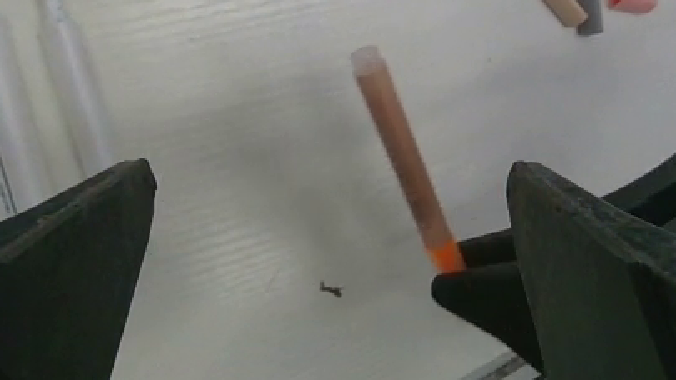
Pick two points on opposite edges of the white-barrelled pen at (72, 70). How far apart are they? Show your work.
Actual size ≈ 1.5 cm
Edge pixels: (52, 77), (93, 64)
Size in pixels = sqrt((93 - 52)^2 + (77 - 64)^2) = 43 px
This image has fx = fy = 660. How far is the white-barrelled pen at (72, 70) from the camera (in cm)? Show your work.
Distance = focal length * actual size / size in pixels = 660 * 1.5 / 43 = 23.0 cm
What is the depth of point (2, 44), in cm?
22.8
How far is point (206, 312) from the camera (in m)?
0.265
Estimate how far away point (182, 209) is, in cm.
26.2
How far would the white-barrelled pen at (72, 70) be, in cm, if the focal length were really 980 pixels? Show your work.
Distance = focal length * actual size / size in pixels = 980 * 1.5 / 43 = 34.2 cm
